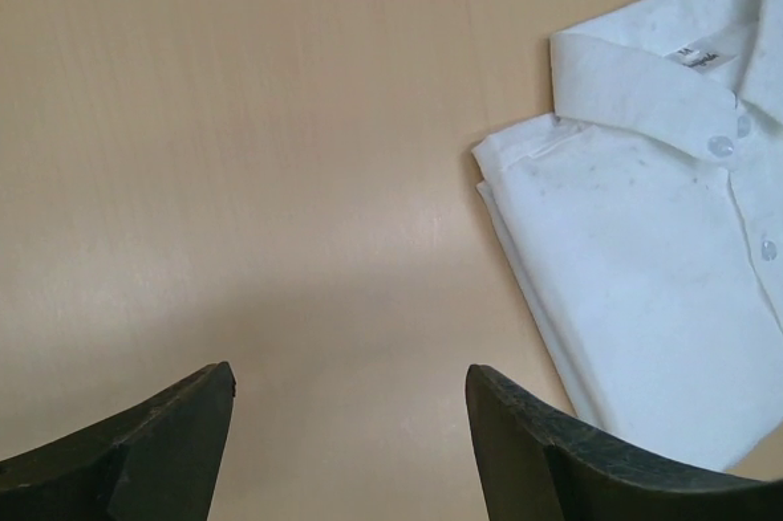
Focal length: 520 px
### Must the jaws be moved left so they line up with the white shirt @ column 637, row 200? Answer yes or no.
no

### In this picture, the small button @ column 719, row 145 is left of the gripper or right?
right

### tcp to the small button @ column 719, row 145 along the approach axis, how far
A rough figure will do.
16 centimeters

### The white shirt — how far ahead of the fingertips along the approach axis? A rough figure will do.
13 centimeters

